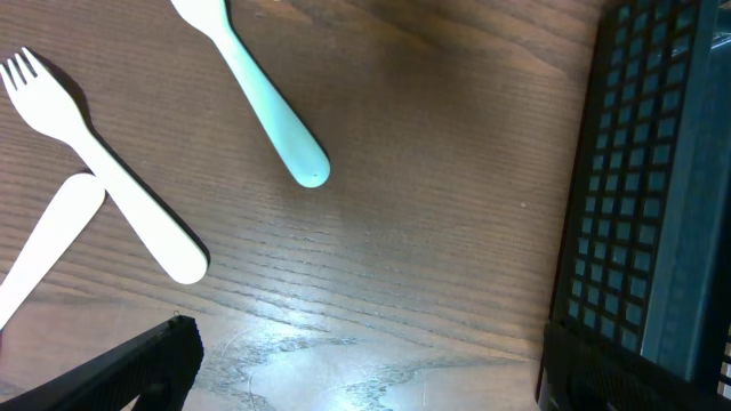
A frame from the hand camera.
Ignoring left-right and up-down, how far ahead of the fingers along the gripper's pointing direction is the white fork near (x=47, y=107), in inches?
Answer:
~5.3 in.
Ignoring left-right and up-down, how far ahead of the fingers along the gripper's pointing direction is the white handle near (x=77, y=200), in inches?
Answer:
~4.6 in.
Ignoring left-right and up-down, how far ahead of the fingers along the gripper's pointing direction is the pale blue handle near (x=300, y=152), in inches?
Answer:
~5.4 in.
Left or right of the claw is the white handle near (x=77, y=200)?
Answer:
Left.
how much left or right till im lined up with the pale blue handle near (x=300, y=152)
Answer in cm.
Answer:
Left by 3.9 cm.
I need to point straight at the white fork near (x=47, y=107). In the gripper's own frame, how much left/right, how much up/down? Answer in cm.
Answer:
Left by 17.6 cm / up by 3.2 cm.
